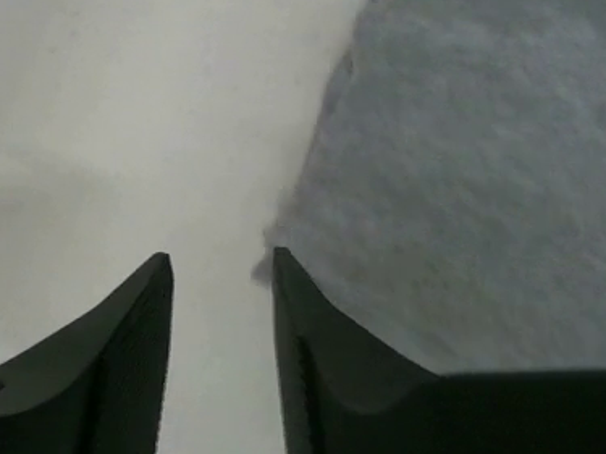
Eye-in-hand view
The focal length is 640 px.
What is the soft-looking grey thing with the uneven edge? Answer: A piece of cloth
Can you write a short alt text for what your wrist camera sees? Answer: A gripper's two dark fingers over a pale surface with a grey cloth lying on it.
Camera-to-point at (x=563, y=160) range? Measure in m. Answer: Close to 0.215 meters.
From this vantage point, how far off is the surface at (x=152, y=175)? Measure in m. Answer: About 0.285 meters.
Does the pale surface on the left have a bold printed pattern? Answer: No, it looks plain, with only soft shading.
